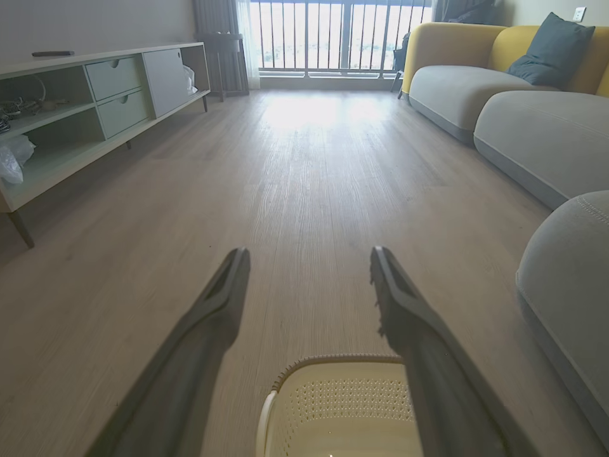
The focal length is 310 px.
Query: For this image, is the spot at [290, 329] less than 50 cm away from the camera? (Y/N)
Result: N
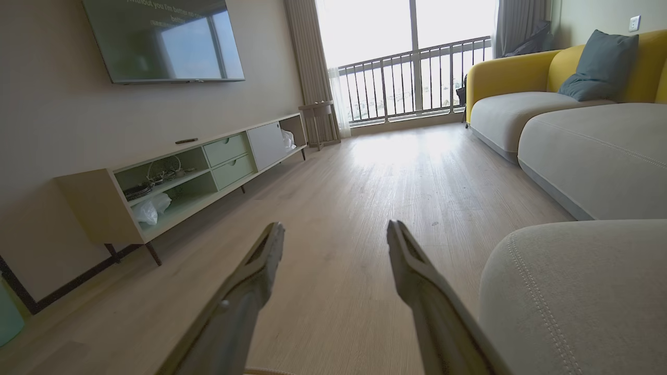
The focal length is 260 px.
Query: For this image, is the spot at [226, 262] less than 51 cm away from the camera? (Y/N)
Result: N
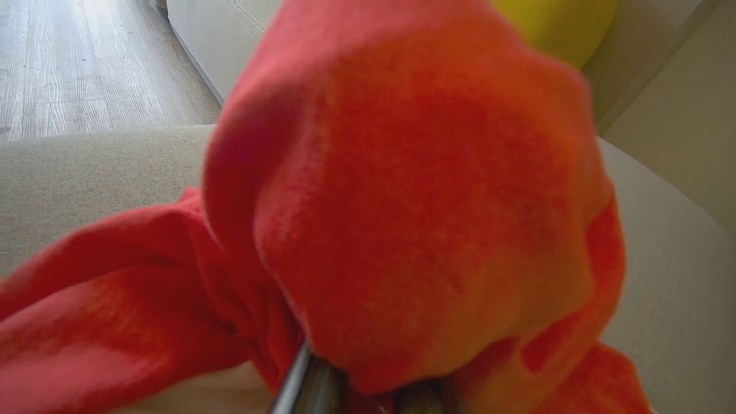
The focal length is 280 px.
Query: For this image, is the spot at [659, 248] less than 67 cm away from the camera? (Y/N)
Result: Y
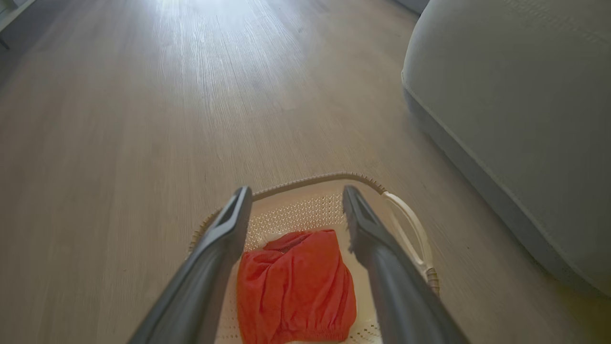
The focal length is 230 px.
Query: For this image, is the spot at [304, 291] less than 23 cm away from the camera? (Y/N)
Result: N
